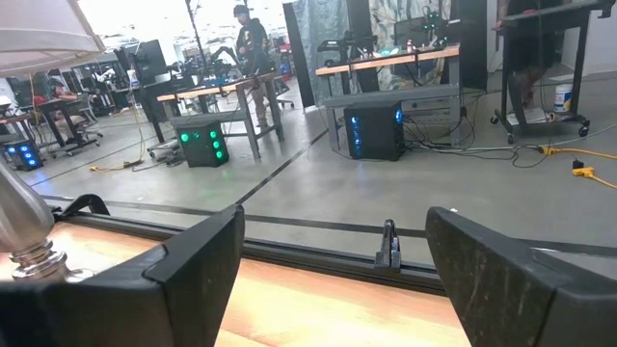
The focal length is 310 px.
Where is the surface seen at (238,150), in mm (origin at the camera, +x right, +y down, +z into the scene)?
(-899, -296, 3938)

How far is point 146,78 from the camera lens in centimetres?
354.2

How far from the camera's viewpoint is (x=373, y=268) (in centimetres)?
31.9

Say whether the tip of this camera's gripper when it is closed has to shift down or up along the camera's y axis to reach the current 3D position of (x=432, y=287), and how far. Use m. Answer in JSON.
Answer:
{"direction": "down", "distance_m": 0.089}

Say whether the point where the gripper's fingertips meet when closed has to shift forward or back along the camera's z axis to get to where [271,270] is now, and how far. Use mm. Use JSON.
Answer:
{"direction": "forward", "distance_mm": 264}

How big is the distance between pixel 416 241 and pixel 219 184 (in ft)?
6.456

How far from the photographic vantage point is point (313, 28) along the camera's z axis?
3.779m

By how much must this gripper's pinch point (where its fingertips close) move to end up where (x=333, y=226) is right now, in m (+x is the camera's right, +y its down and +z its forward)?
(0.138, 0.321, 1.910)

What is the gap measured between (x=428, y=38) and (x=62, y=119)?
5.343m

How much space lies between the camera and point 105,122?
5.269 meters

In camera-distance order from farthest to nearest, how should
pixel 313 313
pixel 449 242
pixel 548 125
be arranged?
pixel 548 125 → pixel 313 313 → pixel 449 242

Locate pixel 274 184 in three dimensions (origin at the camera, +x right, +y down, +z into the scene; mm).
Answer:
(-320, 92, 2806)

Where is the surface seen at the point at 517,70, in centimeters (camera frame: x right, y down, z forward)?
(173.9, -86.9, 259.9)

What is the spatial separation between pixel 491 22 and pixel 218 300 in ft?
14.505

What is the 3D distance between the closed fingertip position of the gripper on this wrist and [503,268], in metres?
0.051

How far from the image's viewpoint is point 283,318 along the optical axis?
30.3 centimetres

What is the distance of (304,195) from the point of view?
8.271 ft

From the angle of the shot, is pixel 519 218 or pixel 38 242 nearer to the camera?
pixel 38 242

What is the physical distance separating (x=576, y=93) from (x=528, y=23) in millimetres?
872

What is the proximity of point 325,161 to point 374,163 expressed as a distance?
1.657 ft

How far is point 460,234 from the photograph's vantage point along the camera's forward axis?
0.086m

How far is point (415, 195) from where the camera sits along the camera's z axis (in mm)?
2218

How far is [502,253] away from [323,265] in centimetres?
29.1

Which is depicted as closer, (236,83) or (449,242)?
(449,242)

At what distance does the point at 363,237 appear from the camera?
186.4 centimetres

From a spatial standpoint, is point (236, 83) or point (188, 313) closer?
point (188, 313)

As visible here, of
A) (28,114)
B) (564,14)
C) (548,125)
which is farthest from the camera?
(28,114)
